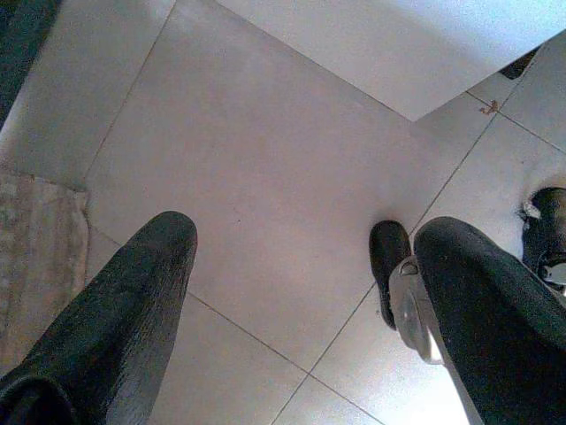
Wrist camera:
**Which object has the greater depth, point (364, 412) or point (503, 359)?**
point (364, 412)

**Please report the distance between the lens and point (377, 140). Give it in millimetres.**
610

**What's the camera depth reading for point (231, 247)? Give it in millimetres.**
654

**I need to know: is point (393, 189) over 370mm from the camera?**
Yes

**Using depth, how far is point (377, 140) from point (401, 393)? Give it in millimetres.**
448

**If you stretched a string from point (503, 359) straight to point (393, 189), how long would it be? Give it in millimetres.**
568

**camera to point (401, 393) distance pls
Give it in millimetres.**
639

